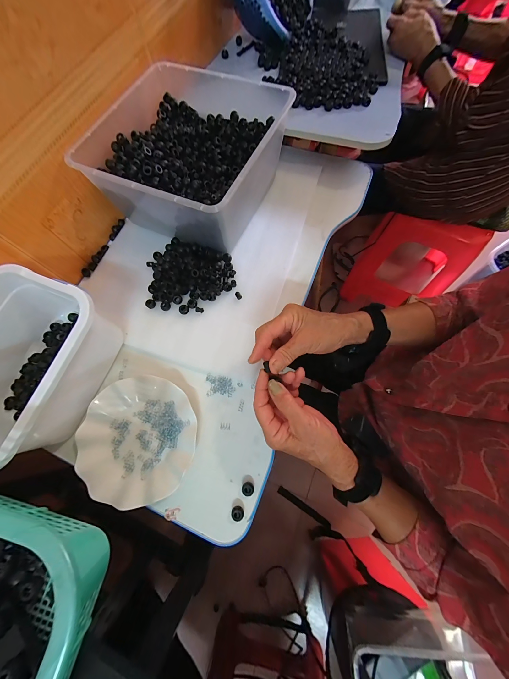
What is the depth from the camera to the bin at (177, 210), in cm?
46.3
